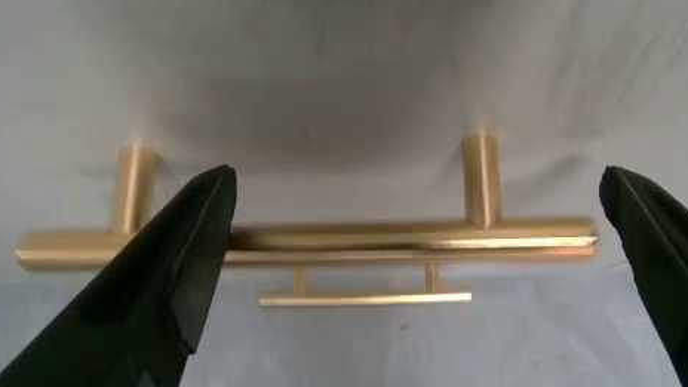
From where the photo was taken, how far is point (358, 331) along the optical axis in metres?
0.503

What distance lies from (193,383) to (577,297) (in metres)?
0.406

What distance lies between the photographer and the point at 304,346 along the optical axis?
508 millimetres

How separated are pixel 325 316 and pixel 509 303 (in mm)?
192

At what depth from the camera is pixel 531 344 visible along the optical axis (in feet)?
1.546

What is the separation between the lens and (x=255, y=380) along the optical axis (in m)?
0.505

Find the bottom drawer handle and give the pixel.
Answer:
[364,300]

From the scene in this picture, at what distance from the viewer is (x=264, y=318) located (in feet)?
1.711

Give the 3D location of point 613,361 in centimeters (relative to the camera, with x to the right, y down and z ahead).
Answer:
(26.7, 16.7, 45.5)

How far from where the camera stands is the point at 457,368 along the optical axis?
1.564 ft

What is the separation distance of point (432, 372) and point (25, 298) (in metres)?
0.454

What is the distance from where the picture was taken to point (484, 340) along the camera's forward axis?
1.574 ft

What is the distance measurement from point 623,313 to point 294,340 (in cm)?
33.9

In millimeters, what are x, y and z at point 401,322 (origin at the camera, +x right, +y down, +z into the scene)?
(60, 134, 499)

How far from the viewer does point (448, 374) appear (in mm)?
476
